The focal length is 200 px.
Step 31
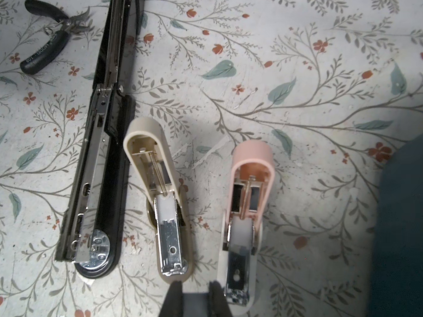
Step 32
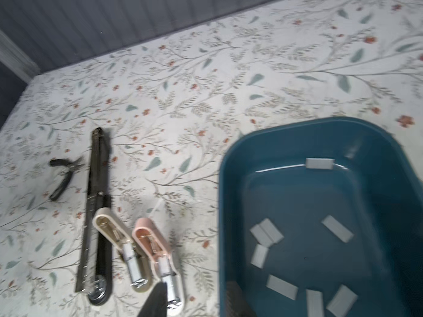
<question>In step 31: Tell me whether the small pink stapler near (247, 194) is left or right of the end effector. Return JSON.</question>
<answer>{"estimate": "right"}</answer>
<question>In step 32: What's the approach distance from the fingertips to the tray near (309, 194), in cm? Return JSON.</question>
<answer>{"estimate_cm": 14.4}</answer>
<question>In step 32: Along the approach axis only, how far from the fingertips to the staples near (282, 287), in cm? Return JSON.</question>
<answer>{"estimate_cm": 7.7}</answer>
